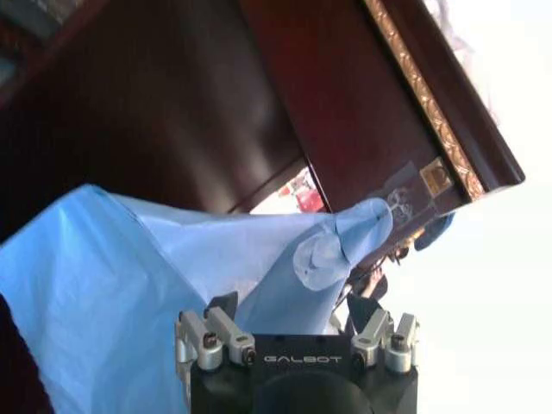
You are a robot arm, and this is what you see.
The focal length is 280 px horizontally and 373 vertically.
What depth does the camera see the spot located at x=122, y=284 at? A rough figure will do. Don't use digits.
thirty-one centimetres
I need to know if pixel x=32, y=146 is closer than 100 centimetres to the camera.
yes
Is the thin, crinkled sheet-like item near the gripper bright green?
No, it is light blue.
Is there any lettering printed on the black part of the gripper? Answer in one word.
Yes
distance from the spot located at x=122, y=284 to pixel x=32, y=146? A rough figure will do. Don't use digits.
thirty-one centimetres
the depth at pixel x=441, y=99? A rough figure will do. Don't use digits.
thirty-one centimetres
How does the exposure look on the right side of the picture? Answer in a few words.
Very bright and washed out
